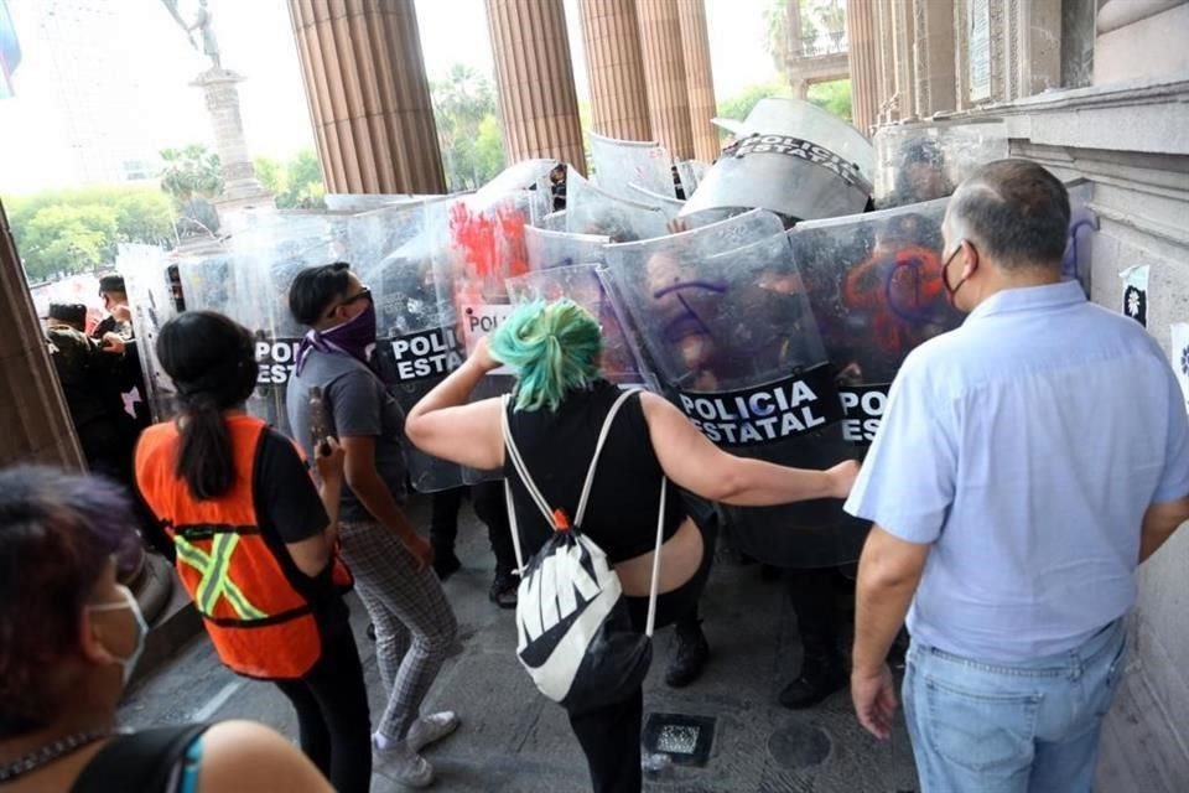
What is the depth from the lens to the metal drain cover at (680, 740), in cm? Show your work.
Edge pixels: (643, 739), (713, 739)
Real size across the line of sight: about 25.3 cm
Size in pixels = 713 - 643 = 70 px
Focal length: about 810 px
Depth = focal length * real size / size in pixels = 810 * 25.3 / 70 = 292.8 cm
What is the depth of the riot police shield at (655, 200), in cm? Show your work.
Edge pixels: (627, 185), (683, 205)
Real size across the line of sight: about 30.4 cm
Size in pixels = sqrt((683 - 627)^2 + (205 - 185)^2) = 59 px
Depth = focal length * real size / size in pixels = 810 * 30.4 / 59 = 417.4 cm
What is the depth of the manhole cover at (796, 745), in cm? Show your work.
Edge pixels: (767, 745), (832, 745)
Real size across the line of sight: about 22.4 cm
Size in pixels = 832 - 767 = 65 px
Depth = focal length * real size / size in pixels = 810 * 22.4 / 65 = 279.1 cm
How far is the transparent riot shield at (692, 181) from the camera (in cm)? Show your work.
Edge pixels: (689, 159), (689, 198)
Real size across the line of sight: about 35.2 cm
Size in pixels = 198 - 159 = 39 px
Depth = focal length * real size / size in pixels = 810 * 35.2 / 39 = 731.1 cm
